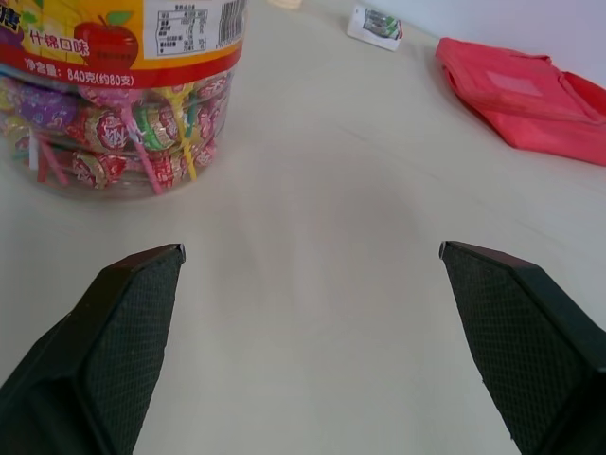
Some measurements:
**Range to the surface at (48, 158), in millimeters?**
194 mm

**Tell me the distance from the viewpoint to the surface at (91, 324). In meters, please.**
0.061 m

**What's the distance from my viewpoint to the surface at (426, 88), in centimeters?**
45.2 cm

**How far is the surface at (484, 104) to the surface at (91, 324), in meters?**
0.449 m

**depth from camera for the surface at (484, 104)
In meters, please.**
0.409 m

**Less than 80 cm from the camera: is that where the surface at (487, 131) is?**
yes

